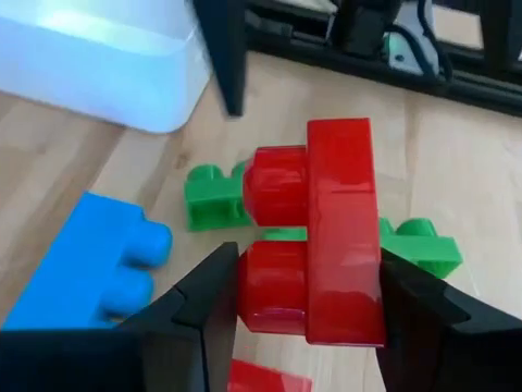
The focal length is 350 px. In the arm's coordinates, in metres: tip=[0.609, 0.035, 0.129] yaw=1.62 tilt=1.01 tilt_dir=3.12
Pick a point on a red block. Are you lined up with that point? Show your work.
Red block: pixel (309, 290)
Going straight down, the gripper lands at: (297, 257)
Offset right in the picture: about -0.001 m
Offset up in the picture: about -0.017 m
Picture right, in the arm's axes = (cos(yaw), sin(yaw)) = (cos(1.62), sin(1.62)) = (-0.049, 0.999)
Picture up, in the arm's axes = (-sin(yaw), cos(yaw)) = (-0.999, -0.049)
Move = offset right * picture right + offset up * picture up = -0.001 * (-0.049, 0.999) + (-0.017) * (-0.999, -0.049) = (0.017, 0.000) m
Goal = tip + move = (0.609, 0.035) + (0.017, 0.000) = (0.626, 0.035) m
Distance to move = sqrt(0.017^2 + 0.000^2) = 0.017 m
Lined up (within 0.02 m)? 0.017 < 0.02, so yes
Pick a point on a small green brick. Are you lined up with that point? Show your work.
Small green brick: pixel (214, 207)
Going straight down, the gripper lands at: (297, 257)
Offset right in the picture: about -0.033 m
Offset up in the picture: about 0.082 m
Picture right, in the arm's axes = (cos(yaw), sin(yaw)) = (cos(1.62), sin(1.62)) = (-0.049, 0.999)
Picture up, in the arm's axes = (-sin(yaw), cos(yaw)) = (-0.999, -0.049)
Move = offset right * picture right + offset up * picture up = -0.033 * (-0.049, 0.999) + 0.082 * (-0.999, -0.049) = (-0.080, -0.037) m
Goal = tip + move = (0.609, 0.035) + (-0.080, -0.037) = (0.529, -0.002) m
Distance to move = sqrt((-0.080)^2 + (-0.037)^2) = 0.088 m
Lined up (within 0.02 m)? 0.088 >= 0.02, so no
